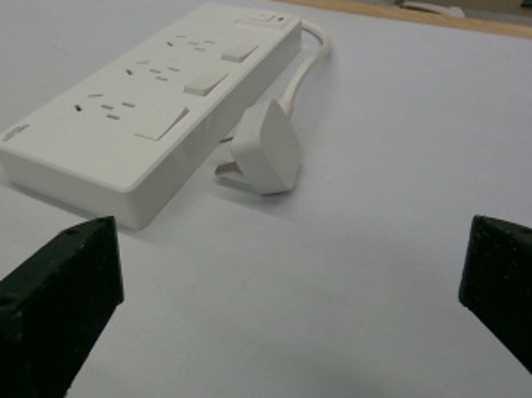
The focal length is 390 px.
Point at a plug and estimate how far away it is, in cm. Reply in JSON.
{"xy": [265, 145], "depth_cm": 17.1}
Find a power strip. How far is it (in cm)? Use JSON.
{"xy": [106, 150], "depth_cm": 17.9}
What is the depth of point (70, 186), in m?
0.175
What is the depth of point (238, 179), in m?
0.196
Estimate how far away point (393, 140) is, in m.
0.223
